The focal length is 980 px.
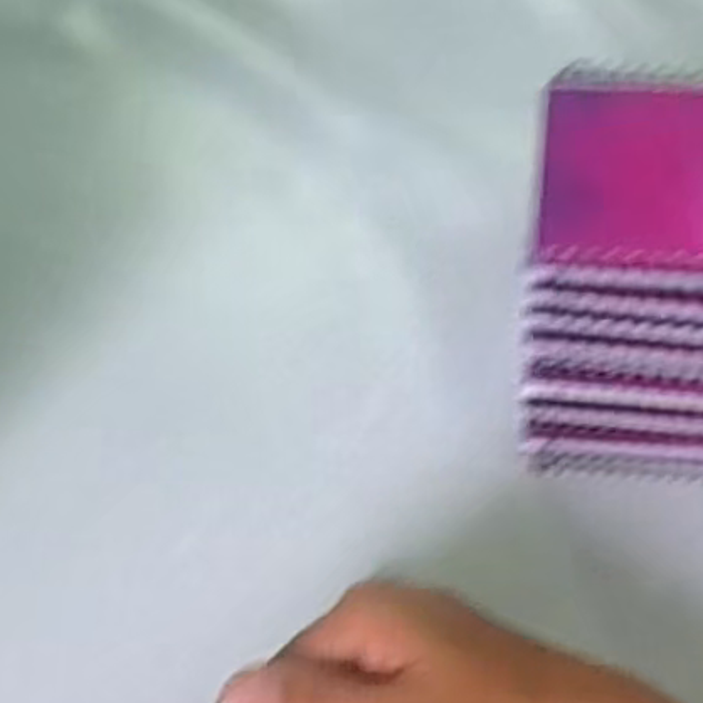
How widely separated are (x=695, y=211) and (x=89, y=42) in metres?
0.359

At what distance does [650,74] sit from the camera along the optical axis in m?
0.341

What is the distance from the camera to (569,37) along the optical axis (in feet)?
1.765

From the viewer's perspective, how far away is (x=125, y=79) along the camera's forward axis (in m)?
0.531

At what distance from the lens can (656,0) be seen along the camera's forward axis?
537 millimetres

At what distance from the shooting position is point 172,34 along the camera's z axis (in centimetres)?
54.9

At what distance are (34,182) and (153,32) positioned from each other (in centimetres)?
11.7

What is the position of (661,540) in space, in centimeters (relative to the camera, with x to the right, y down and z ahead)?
(11.6, 7.1, 35.8)

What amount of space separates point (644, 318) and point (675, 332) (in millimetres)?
11

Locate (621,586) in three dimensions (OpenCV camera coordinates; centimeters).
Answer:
(10.0, 8.7, 35.3)

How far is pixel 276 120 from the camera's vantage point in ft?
1.744

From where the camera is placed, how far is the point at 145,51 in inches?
21.31

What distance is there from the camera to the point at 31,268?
0.465m

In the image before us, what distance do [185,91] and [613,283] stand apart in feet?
1.034

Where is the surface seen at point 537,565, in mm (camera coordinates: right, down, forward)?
(70, 81, 362)

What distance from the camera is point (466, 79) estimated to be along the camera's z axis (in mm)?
539
